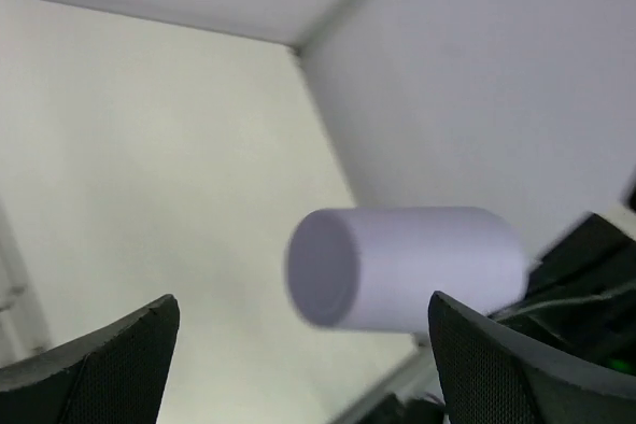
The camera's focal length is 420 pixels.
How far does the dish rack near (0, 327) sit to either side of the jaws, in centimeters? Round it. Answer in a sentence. Measured left/right from the fingertips, the dish rack near (0, 327) sits 30 cm left.
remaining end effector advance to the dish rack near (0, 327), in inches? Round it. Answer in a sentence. Ignoring sideways offset, the dish rack near (0, 327) is ahead of the fingertips along the tool axis by 5 in.
